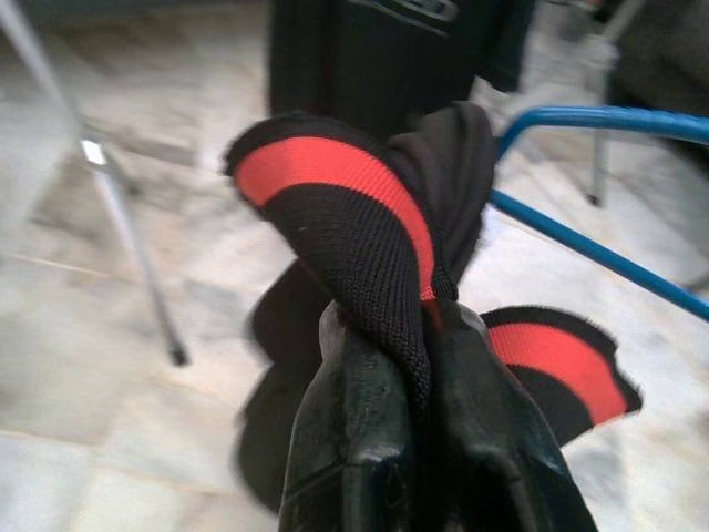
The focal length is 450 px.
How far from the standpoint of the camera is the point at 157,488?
676 millimetres

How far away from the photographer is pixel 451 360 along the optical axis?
64mm

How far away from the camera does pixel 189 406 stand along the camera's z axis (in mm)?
753

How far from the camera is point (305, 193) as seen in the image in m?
0.079

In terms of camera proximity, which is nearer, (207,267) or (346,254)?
(346,254)

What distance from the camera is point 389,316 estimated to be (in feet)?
0.218

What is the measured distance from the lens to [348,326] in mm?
69

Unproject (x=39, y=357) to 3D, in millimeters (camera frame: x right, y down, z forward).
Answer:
(-563, 163, 785)

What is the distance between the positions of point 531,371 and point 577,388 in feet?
0.040

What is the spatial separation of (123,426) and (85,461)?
6.8 centimetres

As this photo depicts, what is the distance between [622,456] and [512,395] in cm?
95.3

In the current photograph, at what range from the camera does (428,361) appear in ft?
0.216

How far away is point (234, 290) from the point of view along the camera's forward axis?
873 mm

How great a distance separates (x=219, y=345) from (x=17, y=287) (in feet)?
1.321

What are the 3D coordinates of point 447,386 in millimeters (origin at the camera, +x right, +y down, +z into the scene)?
(12, 16, 61)

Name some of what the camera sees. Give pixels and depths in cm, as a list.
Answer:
- garment (355, 238): 7.4 cm

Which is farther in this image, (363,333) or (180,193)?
(180,193)

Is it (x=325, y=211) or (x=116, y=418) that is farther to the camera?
(x=116, y=418)
